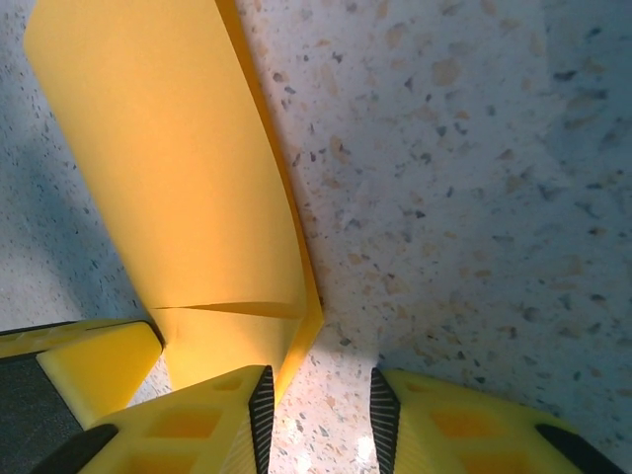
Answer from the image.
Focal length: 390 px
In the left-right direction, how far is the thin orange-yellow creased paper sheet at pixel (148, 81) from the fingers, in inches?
left 1.8 inches

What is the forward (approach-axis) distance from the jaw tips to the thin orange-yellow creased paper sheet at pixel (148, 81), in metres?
0.040 metres

